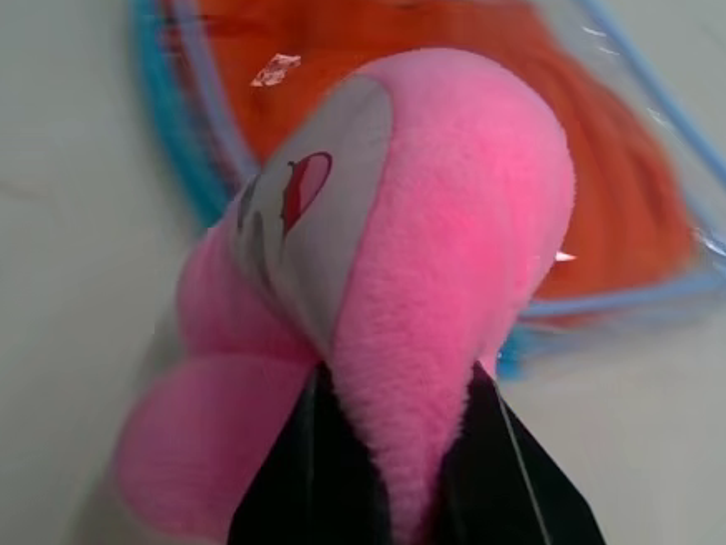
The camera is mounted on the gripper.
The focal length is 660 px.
In the actual world, point (412, 432) is how far from point (467, 211) (cm)?
approximately 2.6 cm
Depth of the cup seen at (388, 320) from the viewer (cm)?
not in the image
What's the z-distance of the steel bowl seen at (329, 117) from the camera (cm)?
not in view
Find the real distance, not the image one, between point (424, 329) and point (446, 175). I need it in cm.
approximately 1.9 cm
